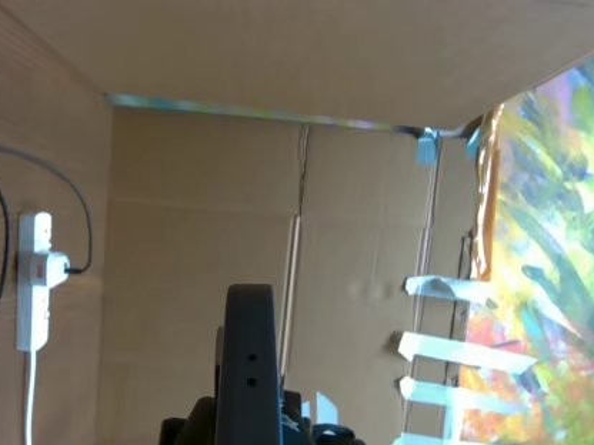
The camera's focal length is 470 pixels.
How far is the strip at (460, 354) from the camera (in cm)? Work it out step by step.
Physical span: about 31.9 cm
Edge pixels: (400, 344), (530, 366)
Span in pixels = sqrt((530 - 400)^2 + (366 - 344)^2) = 132 px
Depth = focal length * physical span / span in pixels = 470 * 31.9 / 132 = 113.6 cm
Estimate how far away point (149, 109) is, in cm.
104.1
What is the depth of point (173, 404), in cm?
110.7
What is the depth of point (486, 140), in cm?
104.8
